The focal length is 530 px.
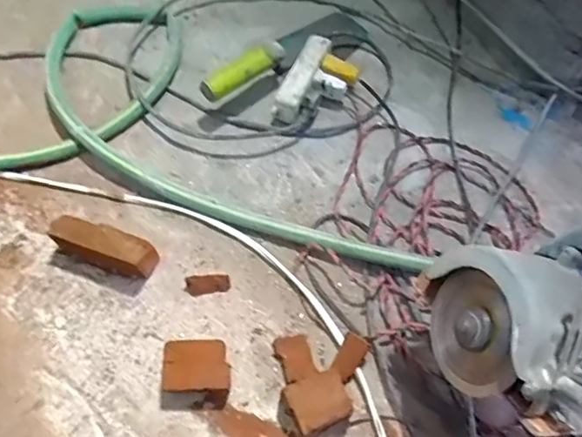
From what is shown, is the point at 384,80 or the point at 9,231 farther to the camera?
the point at 384,80

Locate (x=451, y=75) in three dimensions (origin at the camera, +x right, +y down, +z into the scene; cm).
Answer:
(22.6, -20.2, 74.3)

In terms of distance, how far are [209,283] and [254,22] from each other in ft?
1.26

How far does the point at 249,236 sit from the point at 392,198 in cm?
17.8

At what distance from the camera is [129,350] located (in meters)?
0.55

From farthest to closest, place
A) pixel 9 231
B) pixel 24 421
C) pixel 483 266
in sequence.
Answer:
pixel 9 231 → pixel 24 421 → pixel 483 266

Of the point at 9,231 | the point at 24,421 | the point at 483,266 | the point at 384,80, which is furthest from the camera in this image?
the point at 384,80

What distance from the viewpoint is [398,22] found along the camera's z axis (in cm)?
75.4

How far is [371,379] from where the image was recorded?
0.54 meters

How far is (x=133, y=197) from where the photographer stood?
62.0cm

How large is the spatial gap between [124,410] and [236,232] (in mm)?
212

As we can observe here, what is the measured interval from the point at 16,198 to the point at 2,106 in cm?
13.9

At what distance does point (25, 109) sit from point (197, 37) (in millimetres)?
239

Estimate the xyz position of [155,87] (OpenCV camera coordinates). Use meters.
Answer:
(-0.174, -0.168, 0.689)

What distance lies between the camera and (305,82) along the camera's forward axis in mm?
655

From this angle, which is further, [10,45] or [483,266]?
[10,45]

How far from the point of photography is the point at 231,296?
577 millimetres

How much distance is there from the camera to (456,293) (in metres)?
0.41

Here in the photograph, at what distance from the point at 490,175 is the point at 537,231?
0.09 m

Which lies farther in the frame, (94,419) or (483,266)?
(94,419)

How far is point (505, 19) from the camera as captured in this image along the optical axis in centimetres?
72.2

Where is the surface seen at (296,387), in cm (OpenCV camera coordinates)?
(0.5, 15.6, 49.0)

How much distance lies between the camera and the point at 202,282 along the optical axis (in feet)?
1.85
